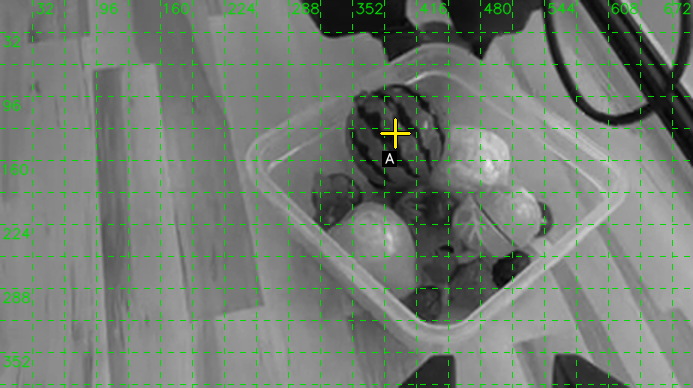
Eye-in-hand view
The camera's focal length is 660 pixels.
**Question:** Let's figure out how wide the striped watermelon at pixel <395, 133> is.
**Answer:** approx. 0.060 metres

